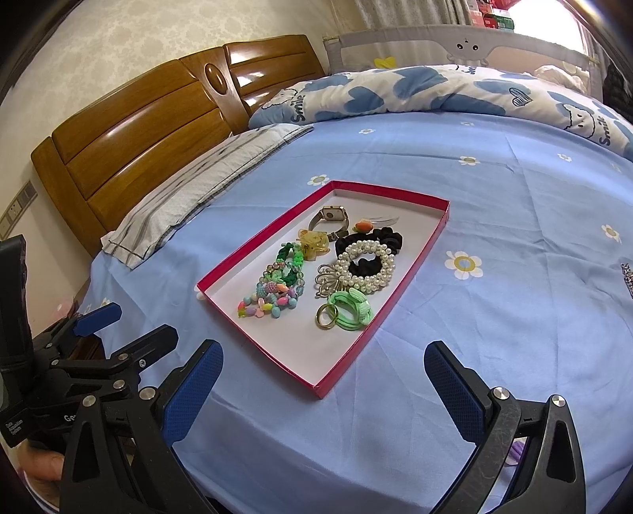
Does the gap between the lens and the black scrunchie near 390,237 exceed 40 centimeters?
No

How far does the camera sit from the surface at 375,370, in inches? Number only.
7.4

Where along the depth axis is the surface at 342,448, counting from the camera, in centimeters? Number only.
14.4

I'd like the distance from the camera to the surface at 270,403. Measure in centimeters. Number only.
18.3

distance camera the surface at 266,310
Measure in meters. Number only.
0.264

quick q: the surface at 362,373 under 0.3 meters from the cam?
Yes

